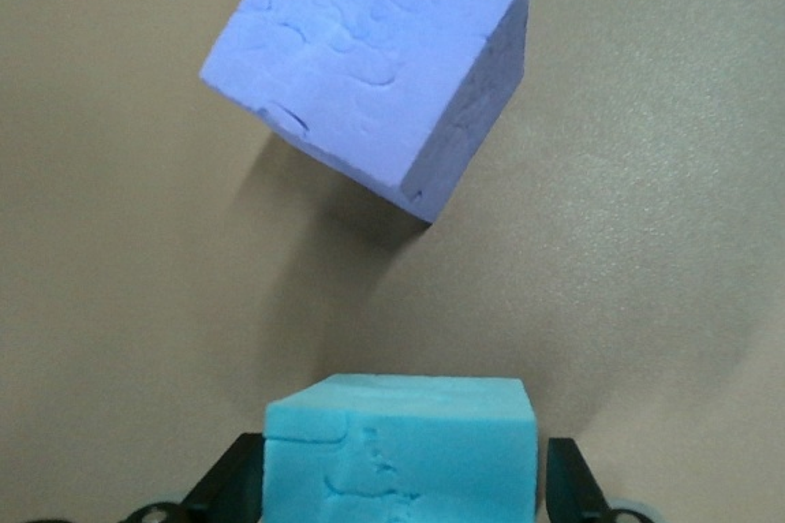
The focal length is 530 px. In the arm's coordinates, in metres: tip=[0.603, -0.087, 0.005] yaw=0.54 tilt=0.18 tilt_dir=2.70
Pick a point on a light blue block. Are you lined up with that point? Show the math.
Light blue block: at (402, 478)
Going straight down, the gripper lands at: (408, 469)
Error right in the image ≈ 0.007 m
Error up in the image ≈ 0.013 m
Image right, in the arm's axes = (cos(yaw), sin(yaw)) = (cos(0.54), sin(0.54)) = (0.858, 0.514)
Image up, in the arm's axes = (-sin(yaw), cos(yaw)) = (-0.514, 0.858)
Move = error right · image right + error up · image up = 0.007 · (0.858, 0.514) + 0.013 · (-0.514, 0.858) = (-0.001, 0.015) m
Goal = tip + move = (0.603, -0.087) + (-0.001, 0.015) = (0.602, -0.072) m
Length of the move = √((-0.001)² + 0.015²) = 0.015 m
Lined up (within 0.02 m)? 0.015 < 0.02, so yes
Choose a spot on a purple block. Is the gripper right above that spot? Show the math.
Purple block: at (374, 48)
Going straight down, the gripper lands at: (408, 469)
Error right in the image ≈ 0.001 m
Error up in the image ≈ 0.111 m
Image right, in the arm's axes = (cos(yaw), sin(yaw)) = (cos(0.54), sin(0.54)) = (0.858, 0.514)
Image up, in the arm's axes = (-sin(yaw), cos(yaw)) = (-0.514, 0.858)
Move = error right · image right + error up · image up = 0.001 · (0.858, 0.514) + 0.111 · (-0.514, 0.858) = (-0.056, 0.096) m
Goal = tip + move = (0.603, -0.087) + (-0.056, 0.096) = (0.547, 0.009) m
Length of the move = √((-0.056)² + 0.096²) = 0.111 m
Lined up (within 0.02 m)? 0.111 ≥ 0.02, so no
